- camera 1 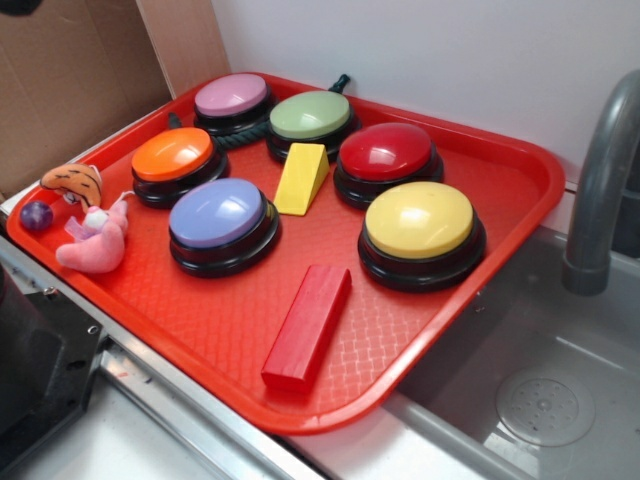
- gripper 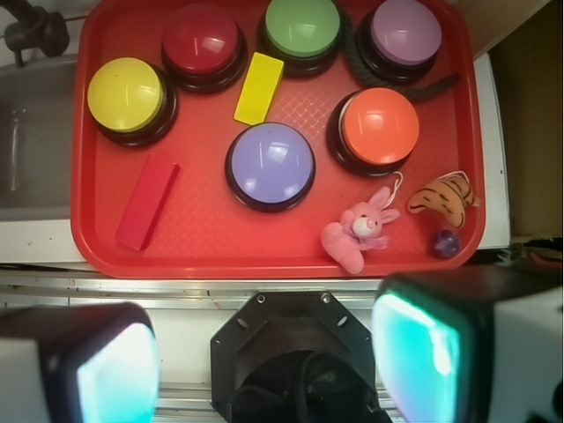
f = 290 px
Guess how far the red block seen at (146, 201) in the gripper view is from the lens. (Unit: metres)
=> Approximately 0.282 metres.
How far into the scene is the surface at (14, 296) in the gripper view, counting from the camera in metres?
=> Approximately 0.290 metres.
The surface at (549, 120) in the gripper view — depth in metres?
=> Approximately 0.279 metres.
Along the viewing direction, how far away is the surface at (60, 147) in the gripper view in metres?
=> Approximately 0.304 metres.
